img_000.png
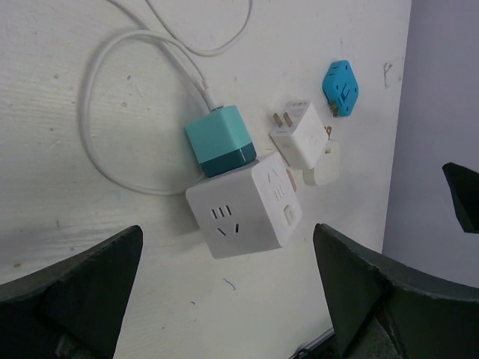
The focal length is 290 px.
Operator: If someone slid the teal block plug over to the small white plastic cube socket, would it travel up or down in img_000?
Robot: Down
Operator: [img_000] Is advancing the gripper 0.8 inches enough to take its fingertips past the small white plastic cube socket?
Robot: No
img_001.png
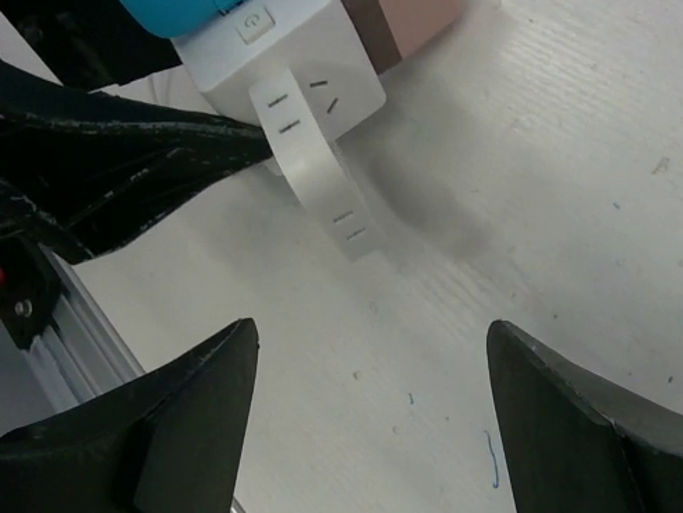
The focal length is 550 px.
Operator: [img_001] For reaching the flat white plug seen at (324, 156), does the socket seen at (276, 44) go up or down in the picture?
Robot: Down
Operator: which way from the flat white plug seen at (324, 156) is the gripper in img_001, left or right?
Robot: Right
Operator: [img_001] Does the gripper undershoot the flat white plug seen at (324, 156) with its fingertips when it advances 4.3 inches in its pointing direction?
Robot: No
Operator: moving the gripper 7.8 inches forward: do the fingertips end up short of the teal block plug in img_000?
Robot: No
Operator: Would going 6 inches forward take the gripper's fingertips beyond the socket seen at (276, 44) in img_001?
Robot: Yes
